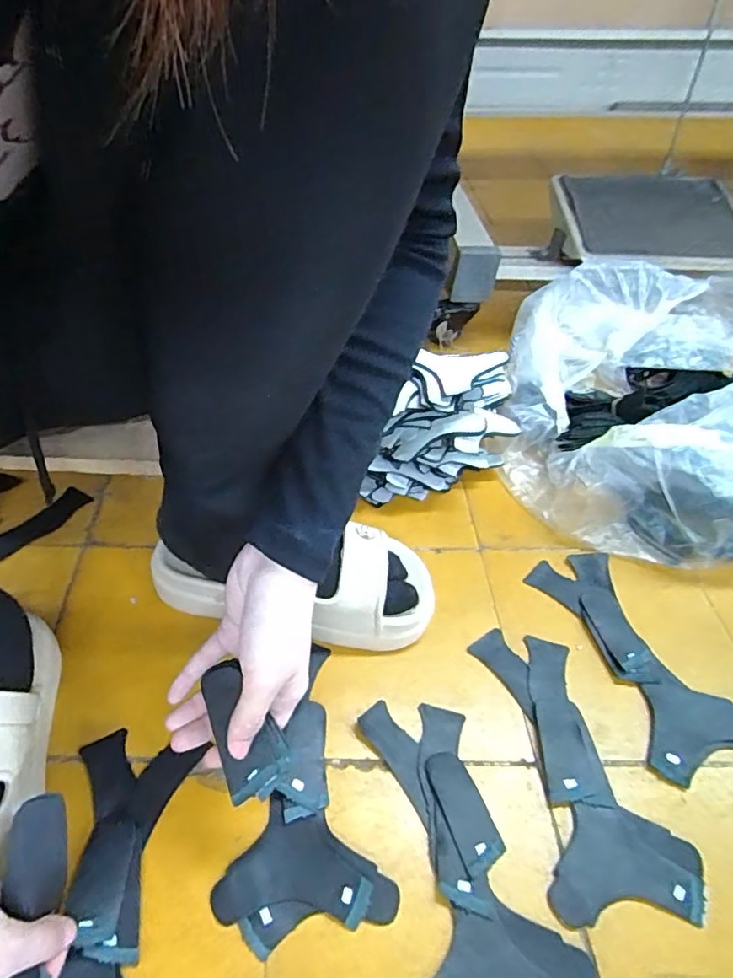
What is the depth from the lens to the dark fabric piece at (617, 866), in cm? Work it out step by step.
Edge pixels: (548, 888), (704, 888)
Real span across the view ≈ 10.3 cm
Span in pixels = 704 - 548 = 156 px
Focal length ≈ 550 px
Distance from the camera = focal length × real span / span in pixels = 550 × 10.3 / 156 = 36.3 cm
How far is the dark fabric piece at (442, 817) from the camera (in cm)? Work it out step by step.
Edge pixels: (380, 701), (490, 916)
Real span across the view ≈ 17.6 cm
Span in pixels = √((490 - 380)² + (916 - 701)²) = 242 px
Distance from the camera = focal length × real span / span in pixels = 550 × 17.6 / 242 = 40.0 cm
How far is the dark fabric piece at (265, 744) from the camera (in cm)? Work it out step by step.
Edge pixels: (228, 660), (267, 797)
Real span across the view ≈ 8.9 cm
Span in pixels = √((267 - 228)² + (797 - 660)²) = 142 px
Distance from the camera = focal length × real span / span in pixels = 550 × 8.9 / 142 = 34.5 cm
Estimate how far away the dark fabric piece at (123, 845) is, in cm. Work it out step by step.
Edge pixels: (123, 729), (64, 977)
Real span across the view ≈ 17.6 cm
Span in pixels = √((123 - 64)² + (977 - 729)²) = 255 px
Distance from the camera = focal length × real span / span in pixels = 550 × 17.6 / 255 = 38.0 cm
